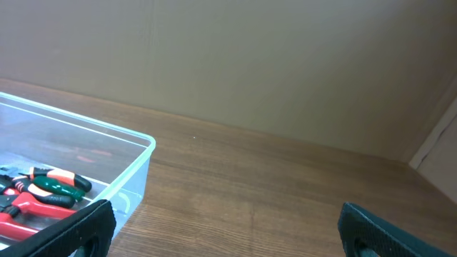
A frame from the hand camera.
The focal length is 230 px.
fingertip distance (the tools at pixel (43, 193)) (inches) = 11.9
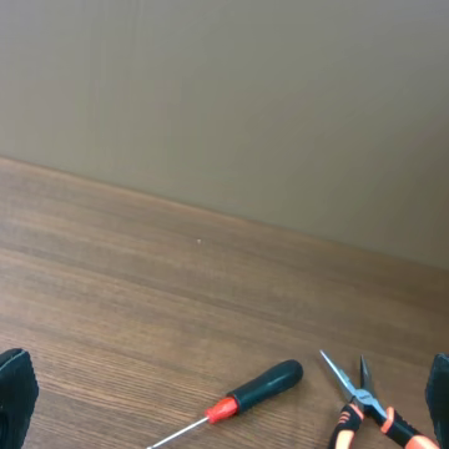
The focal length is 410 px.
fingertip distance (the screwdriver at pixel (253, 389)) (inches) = 9.5
